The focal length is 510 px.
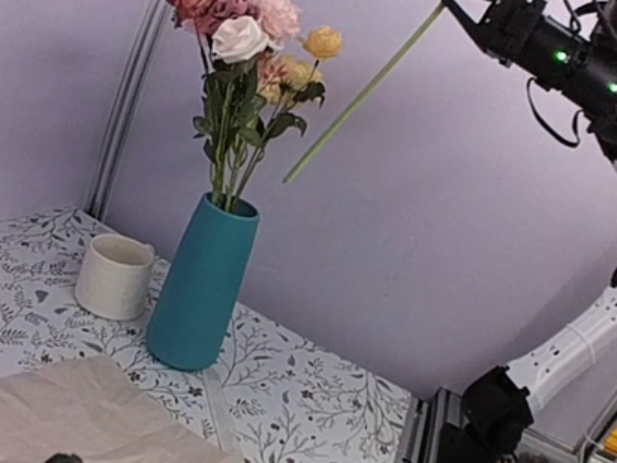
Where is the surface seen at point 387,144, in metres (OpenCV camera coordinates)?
(0.123, -0.135, 0.781)

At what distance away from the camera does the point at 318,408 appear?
0.65 meters

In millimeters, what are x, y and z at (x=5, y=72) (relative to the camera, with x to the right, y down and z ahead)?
(-430, -226, 614)

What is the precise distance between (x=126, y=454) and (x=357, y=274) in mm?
489

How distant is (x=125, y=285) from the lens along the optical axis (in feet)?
2.06

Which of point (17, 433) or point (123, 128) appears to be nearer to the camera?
point (17, 433)

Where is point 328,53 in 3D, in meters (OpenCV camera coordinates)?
(0.026, -0.224, 0.615)

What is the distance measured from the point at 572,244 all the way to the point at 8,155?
34.88 inches

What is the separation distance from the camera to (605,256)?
708 millimetres

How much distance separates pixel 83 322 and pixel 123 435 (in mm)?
198

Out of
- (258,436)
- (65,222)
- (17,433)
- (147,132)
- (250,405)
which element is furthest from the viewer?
(147,132)

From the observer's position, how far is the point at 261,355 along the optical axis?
713 millimetres

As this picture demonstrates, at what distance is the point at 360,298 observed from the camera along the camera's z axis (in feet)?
2.75

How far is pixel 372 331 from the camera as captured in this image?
84.1 centimetres

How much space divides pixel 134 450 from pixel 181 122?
0.60 m

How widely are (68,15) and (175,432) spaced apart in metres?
0.61

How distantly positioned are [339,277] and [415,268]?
0.13 metres

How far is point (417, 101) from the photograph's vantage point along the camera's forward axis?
75.6cm

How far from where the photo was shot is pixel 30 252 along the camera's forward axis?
27.44 inches

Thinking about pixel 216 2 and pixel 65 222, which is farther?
pixel 65 222

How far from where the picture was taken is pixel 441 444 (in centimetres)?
66.3

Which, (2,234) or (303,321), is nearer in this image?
(2,234)

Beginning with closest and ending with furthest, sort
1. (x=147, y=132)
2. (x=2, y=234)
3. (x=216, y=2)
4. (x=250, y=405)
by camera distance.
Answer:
(x=216, y=2) → (x=250, y=405) → (x=2, y=234) → (x=147, y=132)
